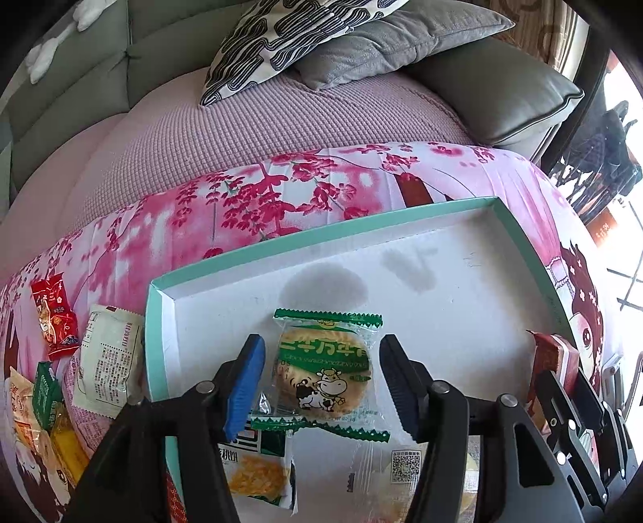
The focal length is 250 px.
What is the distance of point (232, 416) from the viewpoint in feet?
0.220

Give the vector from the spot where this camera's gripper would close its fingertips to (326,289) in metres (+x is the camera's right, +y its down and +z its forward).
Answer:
(0.004, -0.027, 0.034)

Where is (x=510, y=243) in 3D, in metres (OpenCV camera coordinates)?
(0.171, -0.031, 0.172)

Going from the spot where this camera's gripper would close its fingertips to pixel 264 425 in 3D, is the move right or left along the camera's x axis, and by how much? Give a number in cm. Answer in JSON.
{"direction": "left", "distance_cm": 2.6}

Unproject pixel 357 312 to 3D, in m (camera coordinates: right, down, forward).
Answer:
(0.024, 0.023, 0.158)

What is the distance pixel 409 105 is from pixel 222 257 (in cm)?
33.3

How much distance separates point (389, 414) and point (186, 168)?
0.305 metres

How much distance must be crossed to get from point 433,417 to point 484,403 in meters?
0.023

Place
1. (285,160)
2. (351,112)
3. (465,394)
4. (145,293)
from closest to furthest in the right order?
(465,394), (145,293), (285,160), (351,112)

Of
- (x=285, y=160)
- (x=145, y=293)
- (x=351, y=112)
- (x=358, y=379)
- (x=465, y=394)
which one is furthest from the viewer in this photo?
(x=351, y=112)

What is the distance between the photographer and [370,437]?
0.096m

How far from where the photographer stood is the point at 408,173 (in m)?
0.210

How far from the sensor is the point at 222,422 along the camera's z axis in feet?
0.206

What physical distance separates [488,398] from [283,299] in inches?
6.34

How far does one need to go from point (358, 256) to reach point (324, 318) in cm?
5.9

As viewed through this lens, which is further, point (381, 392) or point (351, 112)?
point (351, 112)

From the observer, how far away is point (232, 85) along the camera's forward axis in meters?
0.257

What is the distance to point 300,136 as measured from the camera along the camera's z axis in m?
0.244

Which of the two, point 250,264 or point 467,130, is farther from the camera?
point 467,130

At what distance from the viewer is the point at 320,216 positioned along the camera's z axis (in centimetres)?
19.0

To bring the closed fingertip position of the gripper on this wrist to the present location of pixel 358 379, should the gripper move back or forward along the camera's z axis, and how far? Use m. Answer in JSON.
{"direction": "back", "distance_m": 0.020}

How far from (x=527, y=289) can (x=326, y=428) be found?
0.194m

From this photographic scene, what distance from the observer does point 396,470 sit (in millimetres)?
85

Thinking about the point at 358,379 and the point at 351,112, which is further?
the point at 351,112

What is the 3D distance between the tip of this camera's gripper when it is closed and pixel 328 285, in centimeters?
4.6

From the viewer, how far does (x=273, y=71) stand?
258mm

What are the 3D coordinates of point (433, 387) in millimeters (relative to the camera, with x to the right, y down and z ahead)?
(39, 38, 73)
